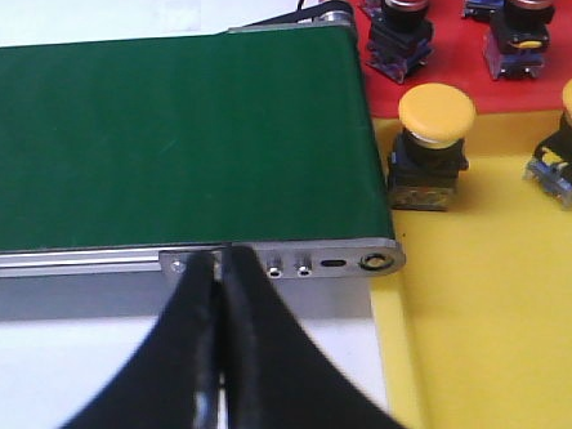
What's the actual width across the yellow button at pixel (434, 108)?
a: 7 centimetres
b: 4 centimetres
b
distance from camera to the yellow tray?
a: 33 centimetres
b: 47 centimetres
c: 69 centimetres
d: 23 centimetres
a
i need the depth for the yellow button at pixel (434, 108)
a: 33 centimetres
b: 16 centimetres
a
